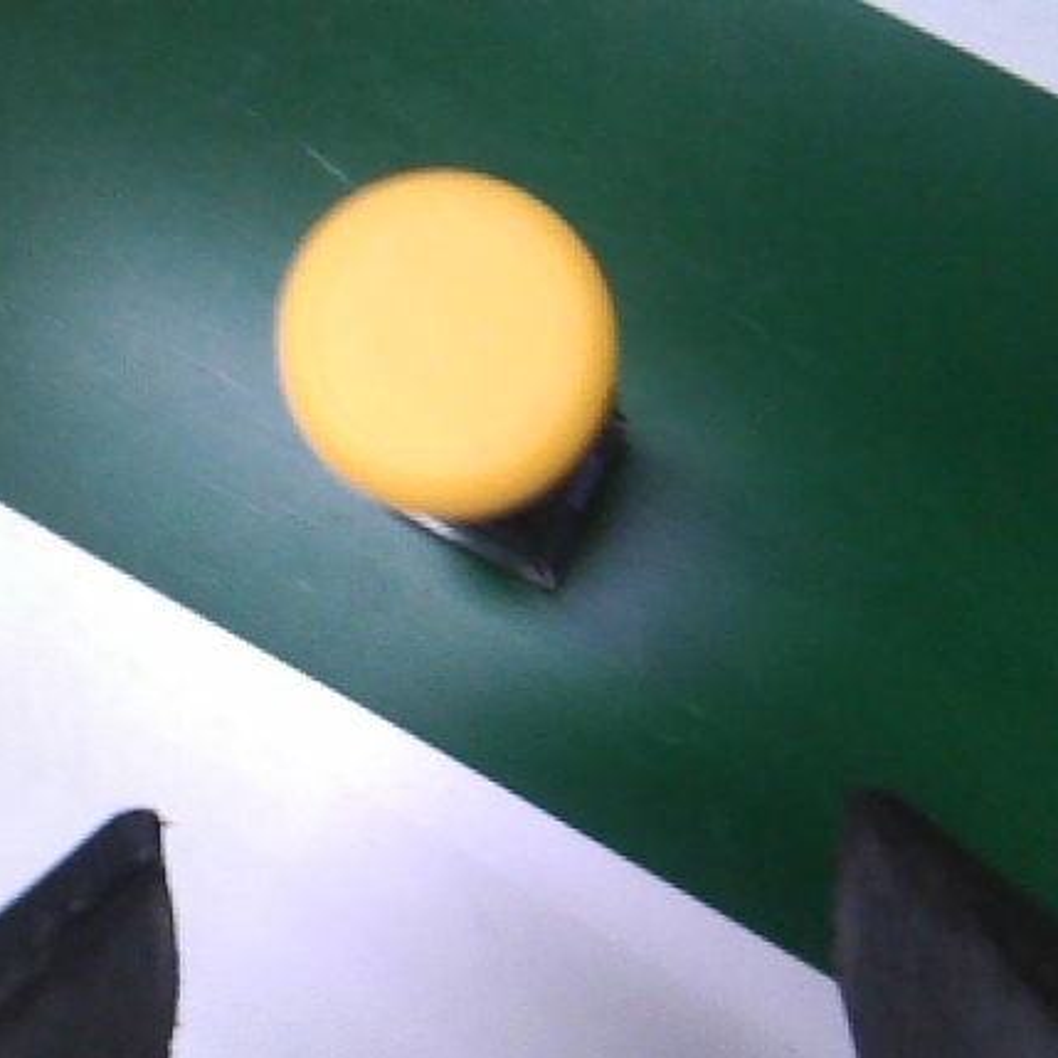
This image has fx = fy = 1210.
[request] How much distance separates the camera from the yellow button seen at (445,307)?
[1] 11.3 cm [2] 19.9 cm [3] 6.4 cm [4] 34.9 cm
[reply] 1
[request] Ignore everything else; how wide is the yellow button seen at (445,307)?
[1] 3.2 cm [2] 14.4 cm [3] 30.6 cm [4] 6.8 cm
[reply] 1
